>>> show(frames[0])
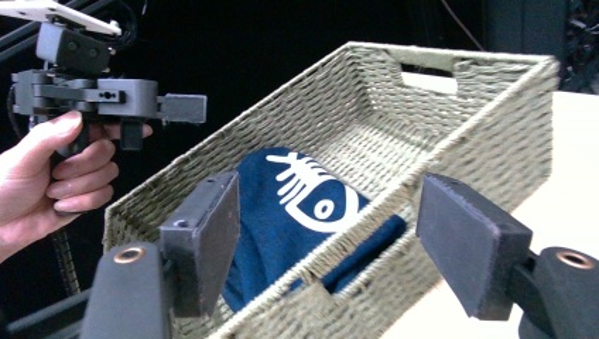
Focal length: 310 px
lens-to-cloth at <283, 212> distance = 318 mm.
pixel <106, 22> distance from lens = 763 mm.
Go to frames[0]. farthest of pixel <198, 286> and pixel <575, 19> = Pixel <575, 19>.
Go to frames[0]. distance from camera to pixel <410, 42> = 1286 mm.
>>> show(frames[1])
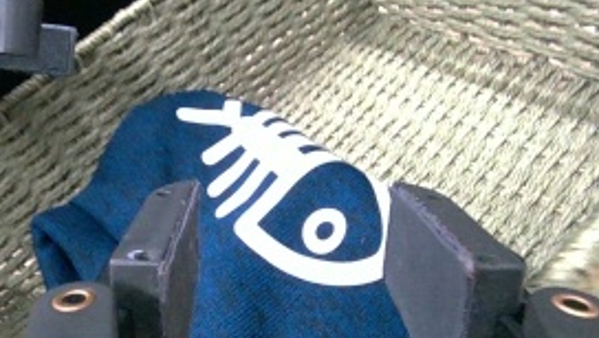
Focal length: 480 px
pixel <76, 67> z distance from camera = 259 mm.
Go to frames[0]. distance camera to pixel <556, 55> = 1046 mm.
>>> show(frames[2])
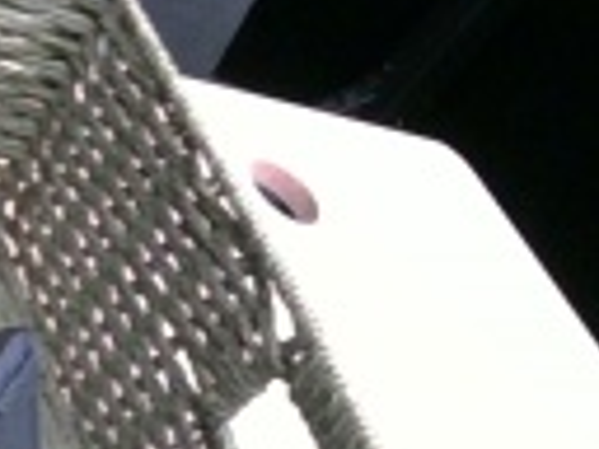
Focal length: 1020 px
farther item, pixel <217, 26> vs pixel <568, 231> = Pixel <217, 26>.
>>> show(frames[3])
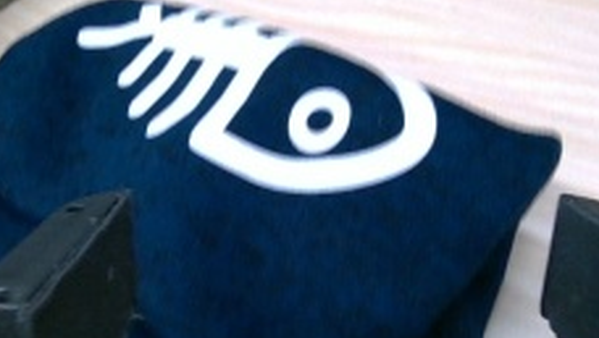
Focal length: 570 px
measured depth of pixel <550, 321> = 96 mm.
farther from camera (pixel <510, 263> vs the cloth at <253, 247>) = Pixel <510, 263>.
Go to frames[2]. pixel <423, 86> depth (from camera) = 1839 mm.
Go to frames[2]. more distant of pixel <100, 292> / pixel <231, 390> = Pixel <100, 292>.
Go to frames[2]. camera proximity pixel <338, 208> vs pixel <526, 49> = Pixel <338, 208>.
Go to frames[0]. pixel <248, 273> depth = 284 mm.
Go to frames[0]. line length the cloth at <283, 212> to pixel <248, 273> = 69 mm.
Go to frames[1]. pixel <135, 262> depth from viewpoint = 69 mm.
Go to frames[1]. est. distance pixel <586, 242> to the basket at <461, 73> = 236 mm.
